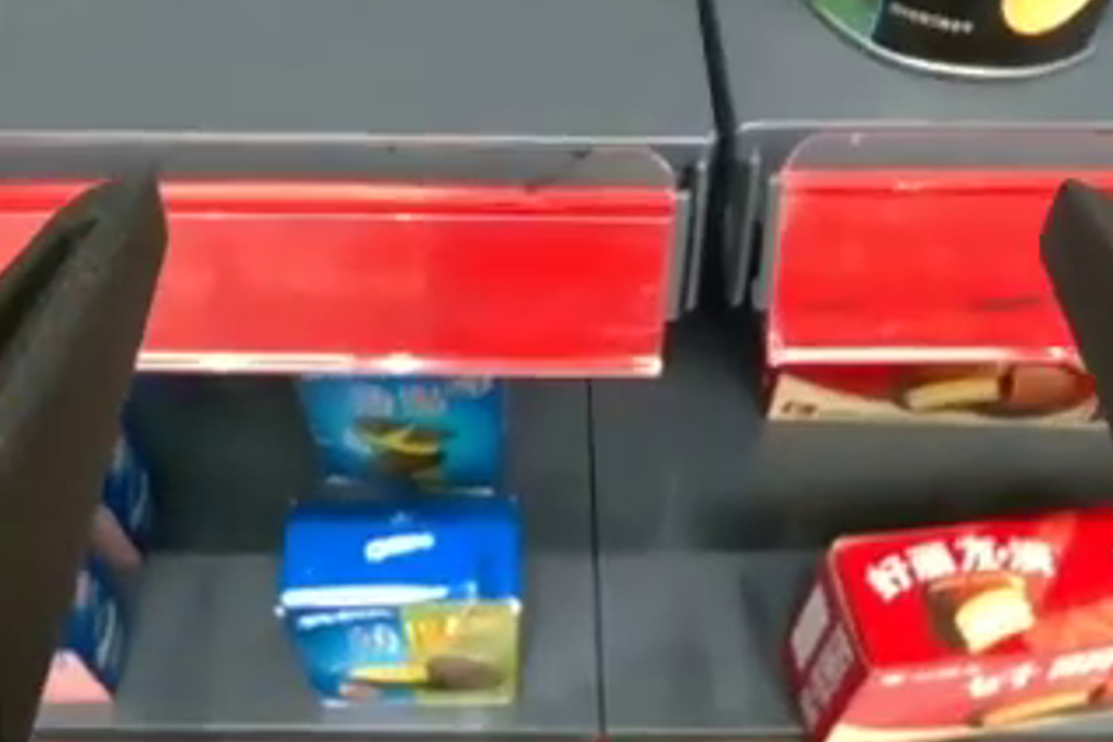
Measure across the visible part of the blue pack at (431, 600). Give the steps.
True span ≈ 9.7 cm
Edges: (278, 600), (519, 600)
Span in pixels = 519 - 278 = 241 px
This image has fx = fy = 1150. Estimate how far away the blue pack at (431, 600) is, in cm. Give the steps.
Depth = focal length × true span / span in pixels = 1150 × 9.7 / 241 = 46.3 cm
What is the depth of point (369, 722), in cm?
54.4
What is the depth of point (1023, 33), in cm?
22.4
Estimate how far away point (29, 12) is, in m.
0.247
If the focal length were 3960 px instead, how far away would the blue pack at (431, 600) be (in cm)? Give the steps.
Depth = focal length × true span / span in pixels = 3960 × 9.7 / 241 = 159.4 cm
